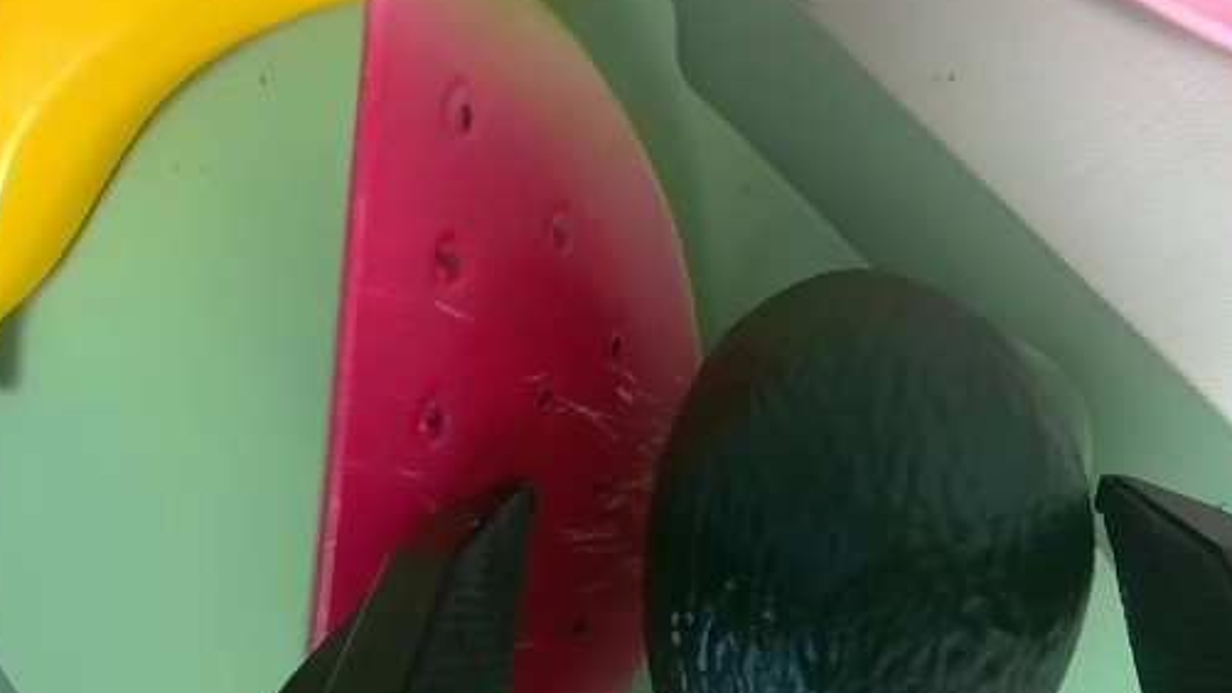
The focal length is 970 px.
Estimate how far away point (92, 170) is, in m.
0.187
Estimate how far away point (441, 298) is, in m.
0.108
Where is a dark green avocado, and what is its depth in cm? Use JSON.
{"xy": [871, 581], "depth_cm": 10.3}
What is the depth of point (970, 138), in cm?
16.1
